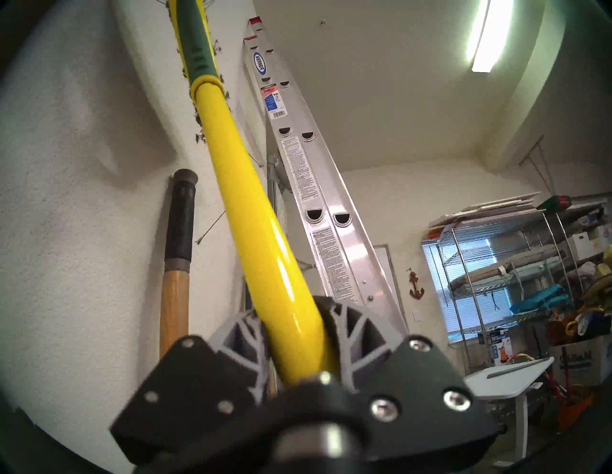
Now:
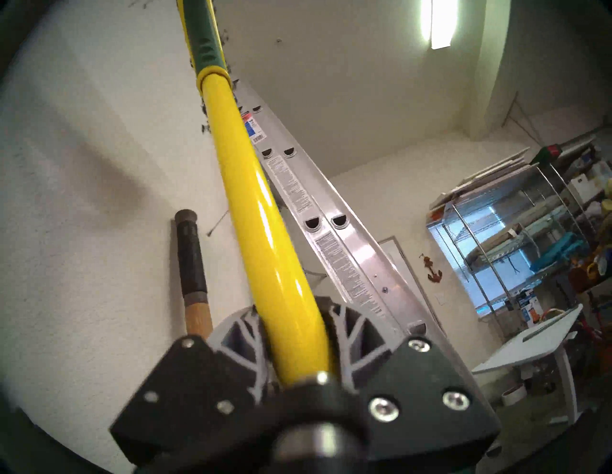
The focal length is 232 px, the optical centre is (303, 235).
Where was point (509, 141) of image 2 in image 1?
[522, 181]
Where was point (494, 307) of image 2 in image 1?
[466, 336]
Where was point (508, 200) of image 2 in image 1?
[506, 237]
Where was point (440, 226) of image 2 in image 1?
[434, 245]
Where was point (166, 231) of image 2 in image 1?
[162, 187]
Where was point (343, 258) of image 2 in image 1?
[337, 256]
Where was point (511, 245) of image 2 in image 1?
[498, 281]
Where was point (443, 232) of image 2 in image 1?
[436, 252]
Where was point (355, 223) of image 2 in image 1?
[356, 223]
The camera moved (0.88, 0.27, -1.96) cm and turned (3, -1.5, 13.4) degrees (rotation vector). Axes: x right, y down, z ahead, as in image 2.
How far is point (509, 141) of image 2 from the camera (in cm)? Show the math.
In image 1: (522, 181)
Lens distortion: too large to triangulate
Depth ≈ 273.5 cm
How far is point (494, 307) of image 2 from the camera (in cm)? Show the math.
In image 1: (466, 336)
Lens distortion: too large to triangulate
Depth ≈ 208.8 cm
